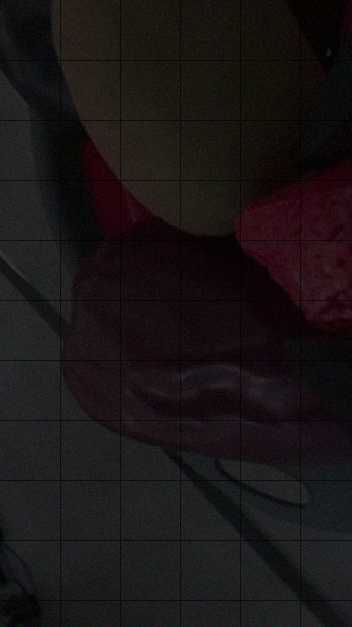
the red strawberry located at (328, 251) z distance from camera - 0.090 m
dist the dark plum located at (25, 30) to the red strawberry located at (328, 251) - 0.112 m
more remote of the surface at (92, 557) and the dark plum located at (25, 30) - the surface at (92, 557)
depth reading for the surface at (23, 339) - 2.128 m
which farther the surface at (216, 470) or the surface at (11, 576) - the surface at (11, 576)
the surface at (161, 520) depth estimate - 1.883 m
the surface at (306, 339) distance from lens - 0.095 m
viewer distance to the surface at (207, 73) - 0.106 m
